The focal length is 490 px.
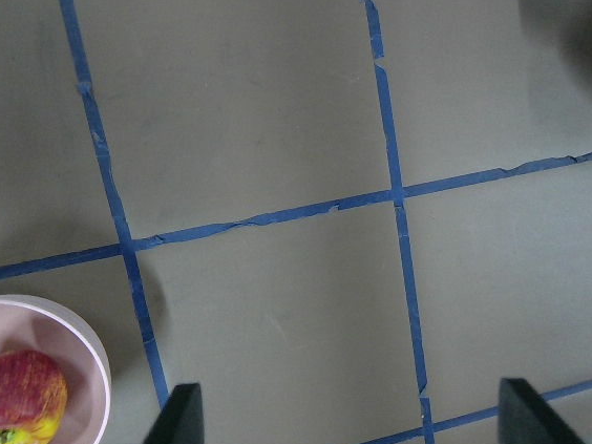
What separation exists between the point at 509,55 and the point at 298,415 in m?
0.376

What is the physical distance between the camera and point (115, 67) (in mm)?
378

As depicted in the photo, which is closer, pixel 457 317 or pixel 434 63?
pixel 434 63

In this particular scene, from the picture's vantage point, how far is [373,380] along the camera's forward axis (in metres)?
0.456

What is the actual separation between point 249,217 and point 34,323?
191 millimetres

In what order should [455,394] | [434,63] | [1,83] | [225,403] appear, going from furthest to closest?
[455,394] > [225,403] > [434,63] > [1,83]

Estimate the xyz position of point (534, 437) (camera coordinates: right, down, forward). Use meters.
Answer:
(0.060, 0.054, 0.121)

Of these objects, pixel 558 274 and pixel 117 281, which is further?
pixel 558 274

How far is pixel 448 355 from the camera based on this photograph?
0.463 meters

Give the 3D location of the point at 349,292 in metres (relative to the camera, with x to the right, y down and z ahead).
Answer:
(0.048, 0.063, 0.437)

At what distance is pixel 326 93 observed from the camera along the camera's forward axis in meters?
0.403

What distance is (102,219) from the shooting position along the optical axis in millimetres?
397

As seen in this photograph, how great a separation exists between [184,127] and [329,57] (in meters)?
0.132

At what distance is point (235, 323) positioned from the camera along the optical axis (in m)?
0.428

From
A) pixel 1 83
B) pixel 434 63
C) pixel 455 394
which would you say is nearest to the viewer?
pixel 1 83

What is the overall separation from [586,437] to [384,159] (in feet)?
1.228

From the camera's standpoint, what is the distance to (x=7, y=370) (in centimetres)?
36.0

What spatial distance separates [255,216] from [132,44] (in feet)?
0.542

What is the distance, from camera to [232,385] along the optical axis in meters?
0.438

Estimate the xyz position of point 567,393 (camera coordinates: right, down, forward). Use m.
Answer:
(0.279, 0.176, 0.490)

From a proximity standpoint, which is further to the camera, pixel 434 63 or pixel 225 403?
pixel 225 403

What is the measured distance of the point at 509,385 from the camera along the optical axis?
0.450ft

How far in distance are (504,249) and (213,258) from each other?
268mm
